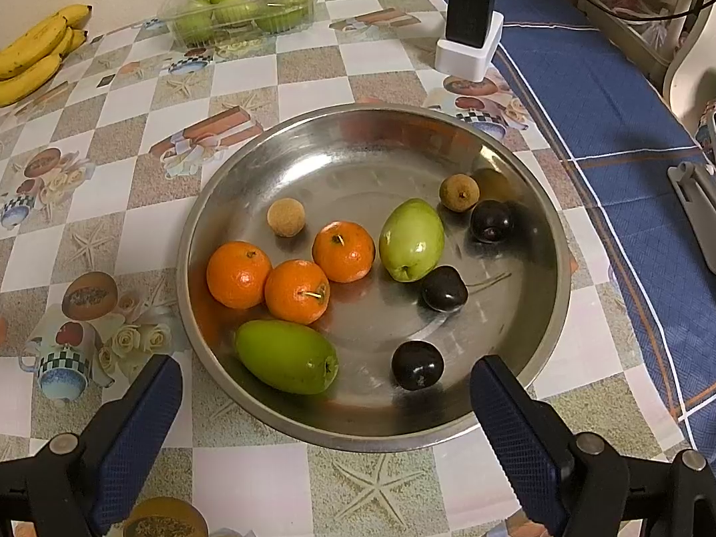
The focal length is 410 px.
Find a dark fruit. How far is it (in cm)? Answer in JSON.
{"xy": [416, 361], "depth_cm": 20.2}
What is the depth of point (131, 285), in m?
0.268
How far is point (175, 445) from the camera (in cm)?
20.8
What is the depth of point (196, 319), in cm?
21.6
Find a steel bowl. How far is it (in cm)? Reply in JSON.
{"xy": [352, 163], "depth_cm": 30.0}
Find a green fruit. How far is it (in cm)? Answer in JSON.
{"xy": [285, 355], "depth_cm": 20.1}
